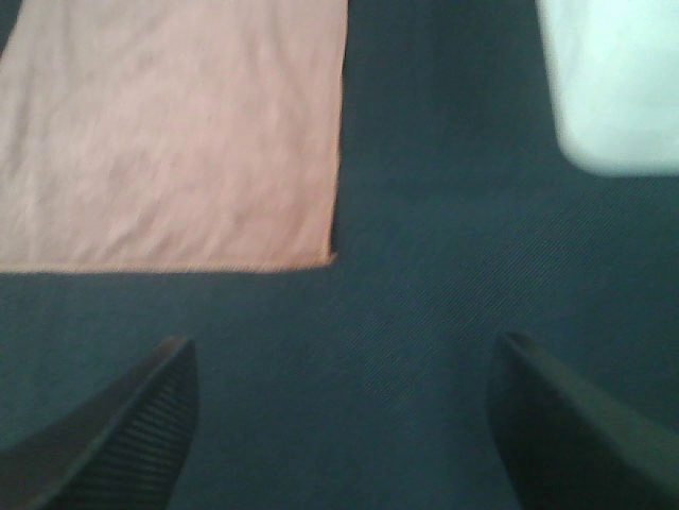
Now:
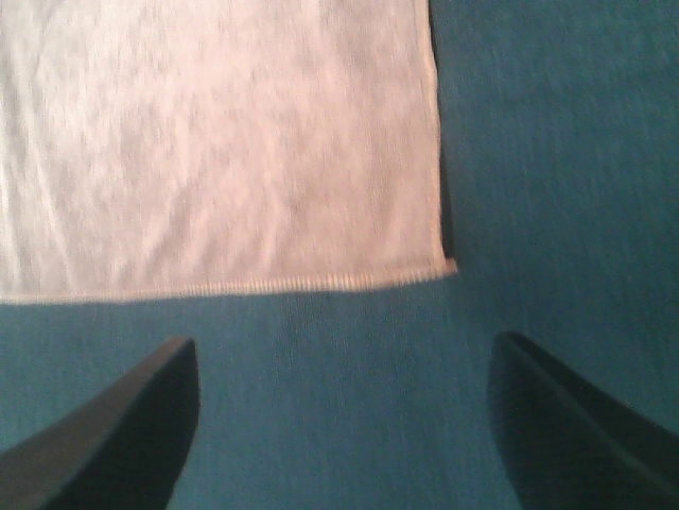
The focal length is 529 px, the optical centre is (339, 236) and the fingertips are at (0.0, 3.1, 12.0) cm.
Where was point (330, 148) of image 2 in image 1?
[268, 190]
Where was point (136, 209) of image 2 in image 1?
[110, 212]
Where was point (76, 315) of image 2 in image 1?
[28, 279]
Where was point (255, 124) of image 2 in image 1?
[219, 171]
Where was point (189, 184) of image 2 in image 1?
[160, 200]
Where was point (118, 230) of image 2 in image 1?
[89, 223]
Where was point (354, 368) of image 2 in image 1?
[257, 321]
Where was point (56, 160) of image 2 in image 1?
[49, 173]
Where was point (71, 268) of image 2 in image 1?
[36, 246]
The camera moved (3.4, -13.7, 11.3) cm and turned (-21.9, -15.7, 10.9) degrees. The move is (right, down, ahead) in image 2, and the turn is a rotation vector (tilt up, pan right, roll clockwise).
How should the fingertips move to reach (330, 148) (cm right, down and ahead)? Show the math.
Match in image 1: (268, 190)
Lens distortion: small
Without the rotation = (268, 190) rotated by (21.9, 15.7, -10.9) degrees = (386, -30)
Parallax in y = -30 - 148 = -178 px
Pixels from centre = -30 - 236 = -266 px
Depth = (focal length · move down - pixels from centre · move ahead) / parallax = (529 · (-13.7) - (-266) · 11.3) / (-178) = (-7247.3 - (-3005.8)) / (-178) = -4241.5 / (-178) = 23.8 cm
Right of the camera = (x - centre x) · depth / focal length = (330 - 339) · 23.8 / 529 = -0.4 cm
Down from the camera = (y - centre y) · depth / focal length = (148 - 236) · 23.8 / 529 = -4.0 cm
Offset = (right, down, depth) - fingertips = (-0.4, -4.0, 23.8) - (0.0, 3.1, 12.0) = (-0.4, -7.1, 11.8) cm
Between the fingers? no
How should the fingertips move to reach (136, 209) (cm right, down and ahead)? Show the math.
Match in image 1: (110, 212)
Lens distortion: small
Without the rotation = (110, 212) rotated by (21.9, 15.7, -10.9) degrees = (237, 38)
Parallax in y = 38 - 209 = -171 px
Pixels from centre = 38 - 236 = -198 px
Depth = (focal length · move down - pixels from centre · move ahead) / parallax = (529 · (-13.7) - (-198) · 11.3) / (-171) = (-7247.3 - (-2237.4)) / (-171) = -5009.9 / (-171) = 29.3 cm
Right of the camera = (x - centre x) · depth / focal length = (136 - 339) · 29.3 / 529 = -11.2 cm
Down from the camera = (y - centre y) · depth / focal length = (209 - 236) · 29.3 / 529 = -1.5 cm
Offset = (right, down, depth) - fingertips = (-11.2, -1.5, 29.3) - (0.0, 3.1, 12.0) = (-11.2, -4.6, 17.3) cm
Between the fingers? no
